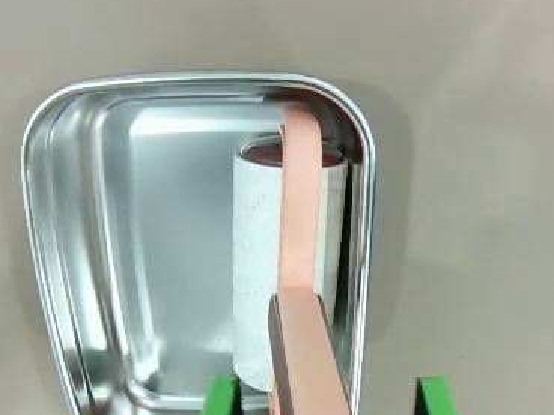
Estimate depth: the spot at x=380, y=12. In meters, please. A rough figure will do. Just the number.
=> 0.22
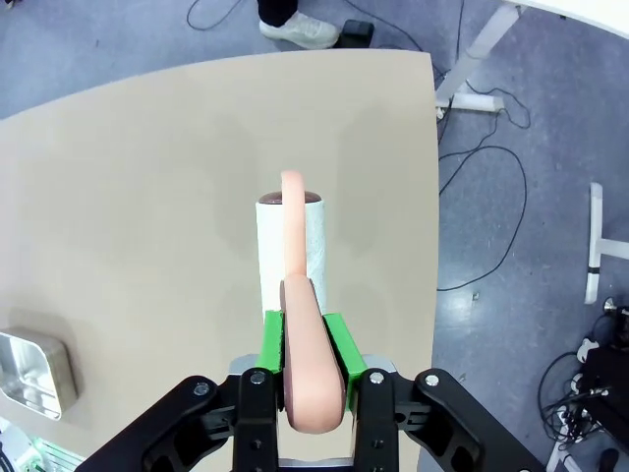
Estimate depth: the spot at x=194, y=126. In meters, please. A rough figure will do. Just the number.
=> 0.39
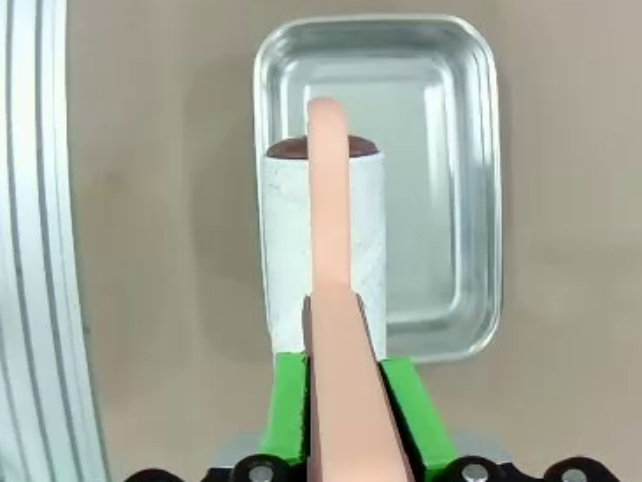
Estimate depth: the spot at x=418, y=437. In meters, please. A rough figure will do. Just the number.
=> 0.12
